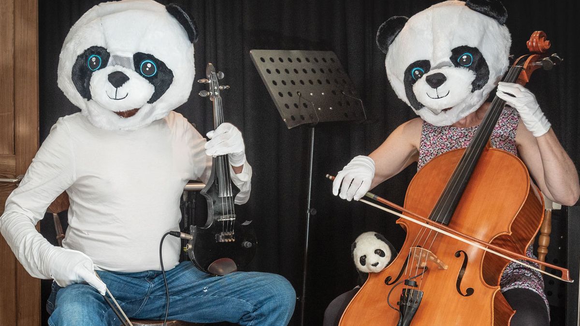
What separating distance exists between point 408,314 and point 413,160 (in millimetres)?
842

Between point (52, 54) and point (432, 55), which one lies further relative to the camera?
point (52, 54)

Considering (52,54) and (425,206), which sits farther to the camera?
(52,54)

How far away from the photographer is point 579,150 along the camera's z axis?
2.74m

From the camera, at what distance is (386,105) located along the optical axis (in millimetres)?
2865

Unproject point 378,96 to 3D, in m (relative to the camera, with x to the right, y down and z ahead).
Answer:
(0.42, -0.32, 2.86)

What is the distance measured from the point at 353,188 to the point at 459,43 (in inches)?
23.9

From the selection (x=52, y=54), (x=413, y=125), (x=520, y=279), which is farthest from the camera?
(x=52, y=54)

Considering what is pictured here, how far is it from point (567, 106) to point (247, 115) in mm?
1477

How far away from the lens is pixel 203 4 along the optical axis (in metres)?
2.78

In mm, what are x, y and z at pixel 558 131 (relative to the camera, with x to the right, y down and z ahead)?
(1229, -146, 2730)

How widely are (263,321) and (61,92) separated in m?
1.49

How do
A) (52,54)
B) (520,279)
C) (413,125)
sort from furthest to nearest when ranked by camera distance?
(52,54) > (413,125) > (520,279)

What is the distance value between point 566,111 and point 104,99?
2.05 m

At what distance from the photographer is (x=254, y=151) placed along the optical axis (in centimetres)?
286

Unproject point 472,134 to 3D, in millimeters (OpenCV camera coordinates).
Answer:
(650, -103, 2119)

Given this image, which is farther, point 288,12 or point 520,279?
point 288,12

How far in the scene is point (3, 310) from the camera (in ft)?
7.73

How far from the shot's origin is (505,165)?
1801 millimetres

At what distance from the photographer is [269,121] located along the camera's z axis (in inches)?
113

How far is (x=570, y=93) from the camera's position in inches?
107

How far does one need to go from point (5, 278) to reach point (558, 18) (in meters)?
2.64

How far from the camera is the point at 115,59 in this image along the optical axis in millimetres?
1864
